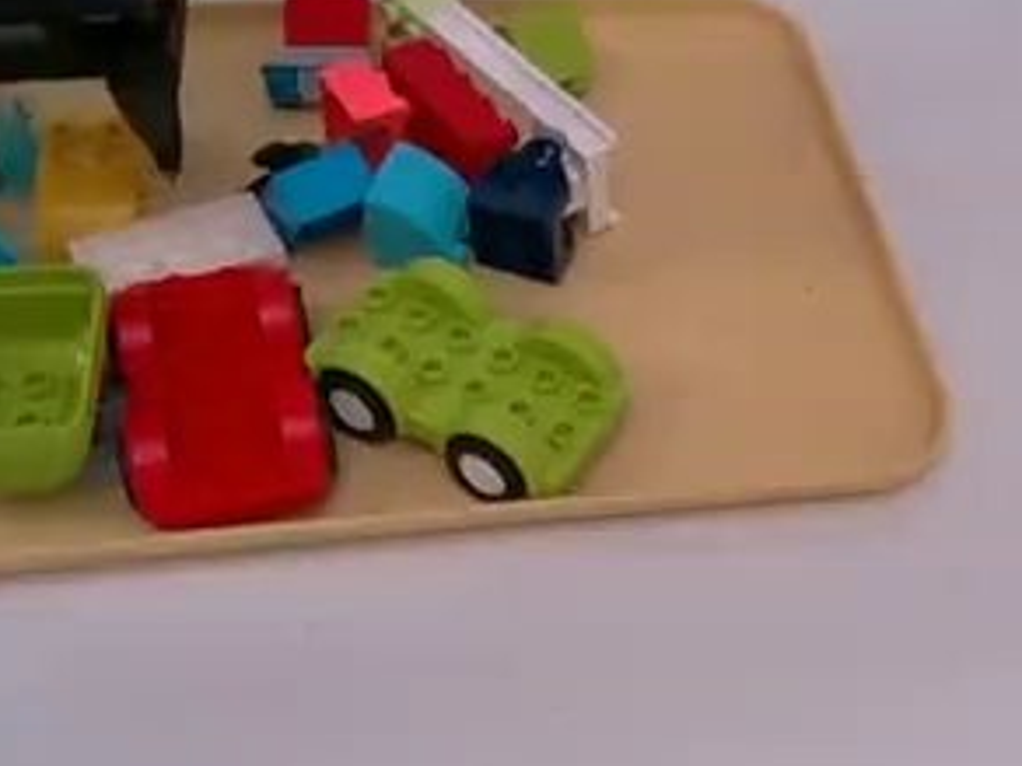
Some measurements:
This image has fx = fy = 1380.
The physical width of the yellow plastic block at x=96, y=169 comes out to 3.8 cm.
